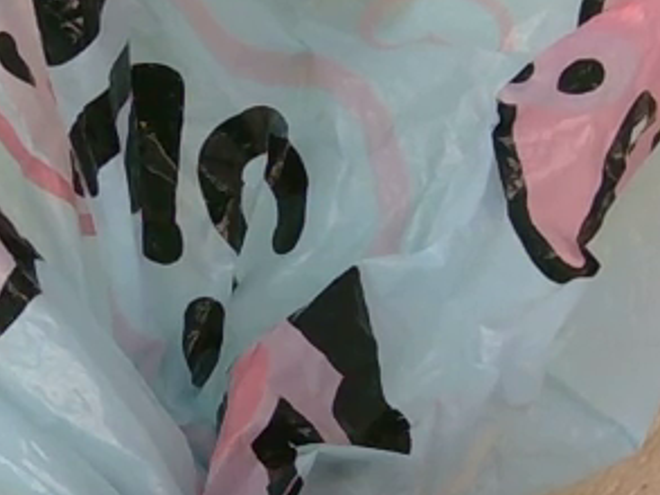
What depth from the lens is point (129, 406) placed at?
0.285 feet

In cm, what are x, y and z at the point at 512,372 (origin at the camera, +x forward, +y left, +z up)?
(9.8, -1.7, -1.2)

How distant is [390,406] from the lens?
9.4cm

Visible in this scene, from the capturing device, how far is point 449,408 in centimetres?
9.4

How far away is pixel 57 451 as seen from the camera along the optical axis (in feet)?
0.278

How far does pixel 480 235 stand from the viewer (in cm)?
10.1

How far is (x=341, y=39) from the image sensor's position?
141 mm

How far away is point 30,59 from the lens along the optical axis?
4.03 inches

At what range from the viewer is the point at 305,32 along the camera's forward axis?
0.142 metres

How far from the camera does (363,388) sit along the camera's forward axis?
9.4cm

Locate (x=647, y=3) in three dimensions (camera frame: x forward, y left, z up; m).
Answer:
(0.108, -0.033, 0.026)

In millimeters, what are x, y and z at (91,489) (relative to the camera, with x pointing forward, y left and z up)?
(85, 21, -21)
